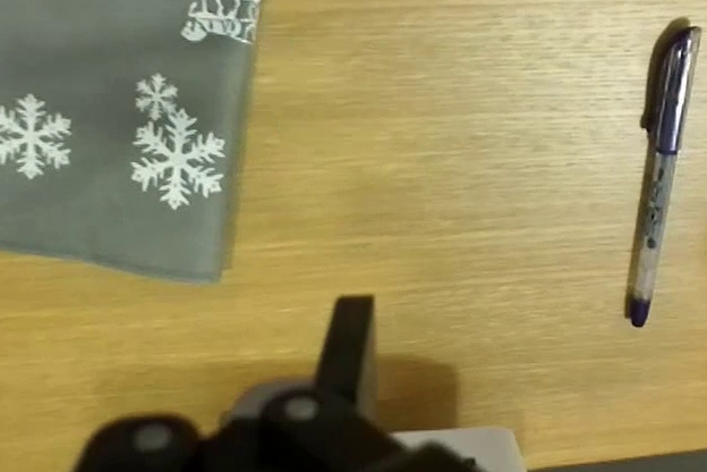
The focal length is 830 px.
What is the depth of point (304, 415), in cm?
11.2
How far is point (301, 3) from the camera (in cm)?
32.1
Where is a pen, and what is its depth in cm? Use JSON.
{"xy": [678, 66], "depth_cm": 34.5}
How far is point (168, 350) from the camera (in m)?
0.38
